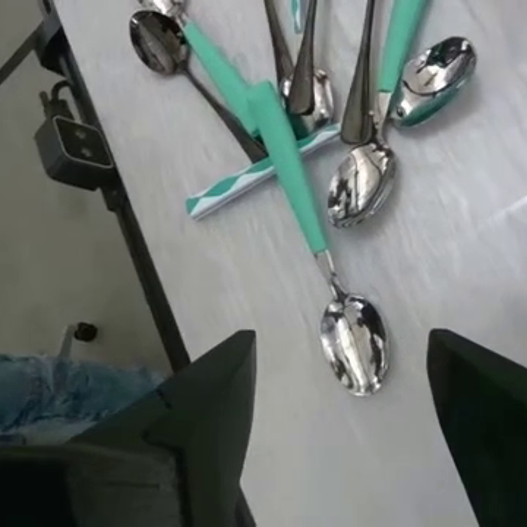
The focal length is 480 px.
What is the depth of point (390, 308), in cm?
27.2
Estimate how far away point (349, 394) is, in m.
0.28
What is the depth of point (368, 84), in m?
0.28
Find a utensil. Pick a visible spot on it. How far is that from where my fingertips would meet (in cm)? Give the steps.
Where the fingertips would meet: pixel (339, 347), depth ~ 10.9 cm
Utensil: pixel (353, 335), depth ~ 26.5 cm
Forward = object depth - fingertip depth = 26.5 - 10.9 = 15.6 cm
Right of the fingertips ~ 2.3 cm
Down from the fingertips ~ 2.0 cm
Distance = sqrt(forward**2 + right**2 + down**2) = sqrt(15.6**2 + 2.3**2 + 2.0**2) = 15.9 cm
